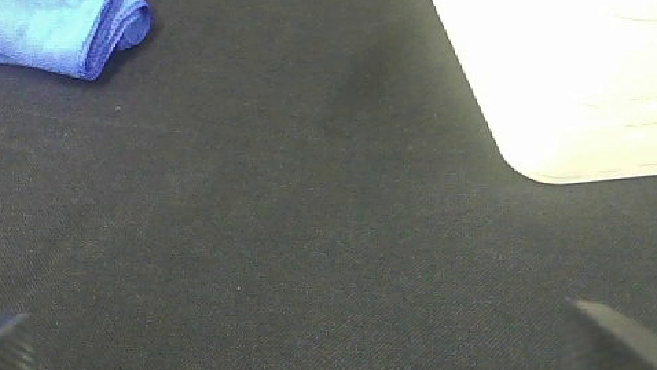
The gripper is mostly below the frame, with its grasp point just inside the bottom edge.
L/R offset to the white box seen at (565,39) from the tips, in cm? right: 13.8 cm
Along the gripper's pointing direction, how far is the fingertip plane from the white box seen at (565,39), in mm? 234 mm
